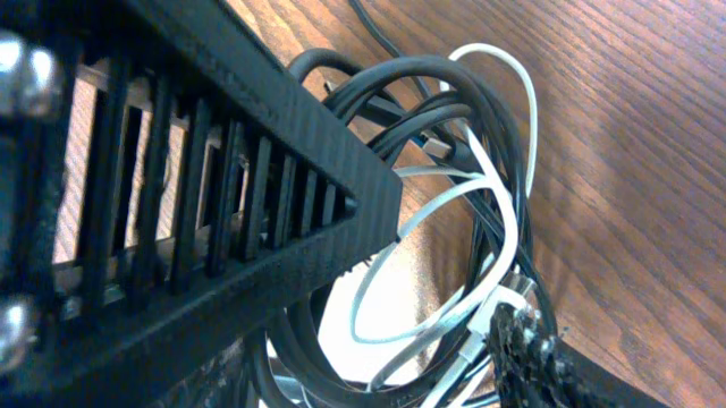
Question: Of the two, the spot at x=644, y=333 and the spot at x=425, y=48, which is closest to the camera? Answer in a sentence.
Answer: From the camera's viewpoint, the closer of the spot at x=644, y=333 and the spot at x=425, y=48 is the spot at x=644, y=333.

Question: From this vantage point, how far off is the spot at x=345, y=315? A rough figure will do. Answer in a sentence.
Answer: The estimated depth of the spot at x=345, y=315 from the camera is 19 cm.

Question: How far from the camera would you say the spot at x=318, y=37 is? A rough figure will do. Answer in a sentence.
Answer: Along the camera's viewing axis, the spot at x=318, y=37 is 21 cm out.

Question: depth from camera for the spot at x=438, y=258
A rough figure will do. Answer in a sentence.
Answer: The camera sees the spot at x=438, y=258 at a depth of 19 cm.

